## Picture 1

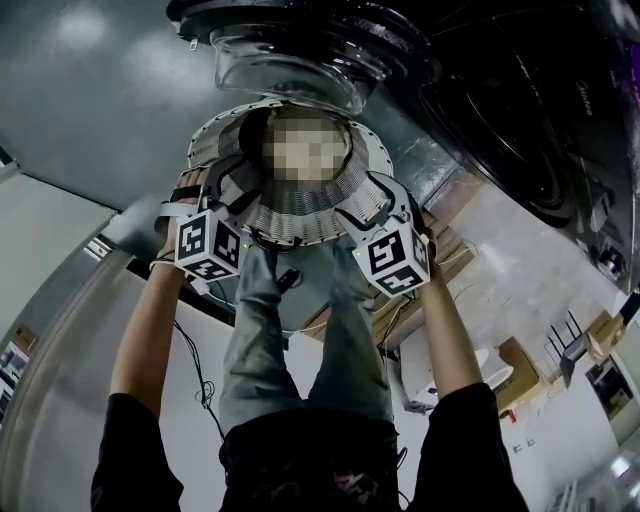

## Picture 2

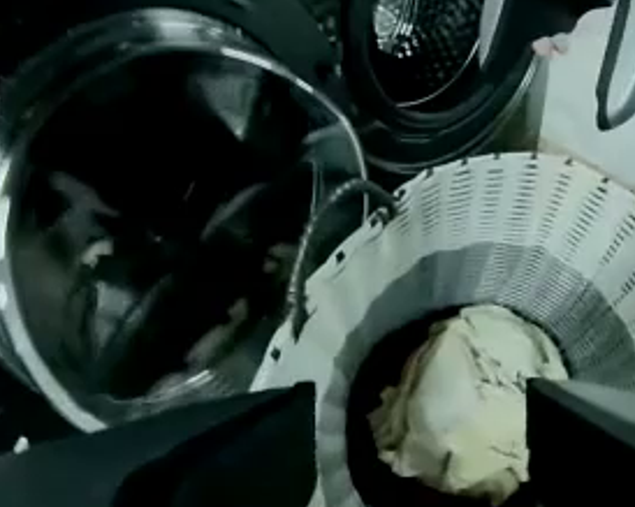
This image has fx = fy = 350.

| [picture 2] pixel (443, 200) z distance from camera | 13.8 inches. |
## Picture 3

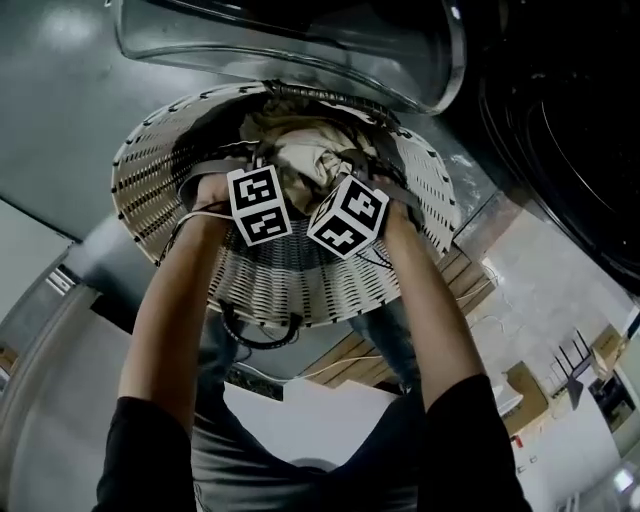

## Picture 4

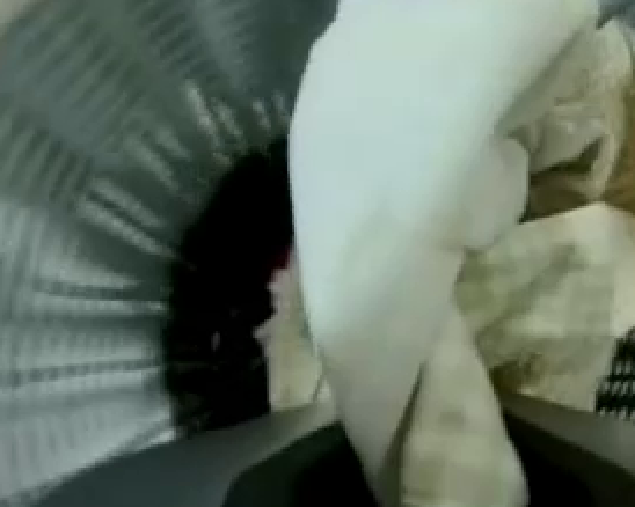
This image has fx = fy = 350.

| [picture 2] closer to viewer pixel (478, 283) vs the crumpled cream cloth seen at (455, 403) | The crumpled cream cloth seen at (455, 403). |
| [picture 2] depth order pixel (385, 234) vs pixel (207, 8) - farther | Pixel (385, 234). |
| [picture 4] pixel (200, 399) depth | 9.1 inches. |
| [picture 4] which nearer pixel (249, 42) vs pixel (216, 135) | Pixel (249, 42). |
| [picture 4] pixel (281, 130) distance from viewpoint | 9.0 inches. |
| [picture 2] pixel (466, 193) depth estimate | 13.7 inches. |
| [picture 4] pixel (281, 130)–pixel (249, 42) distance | 2.8 inches. |
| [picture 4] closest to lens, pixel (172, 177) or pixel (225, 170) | Pixel (172, 177). |
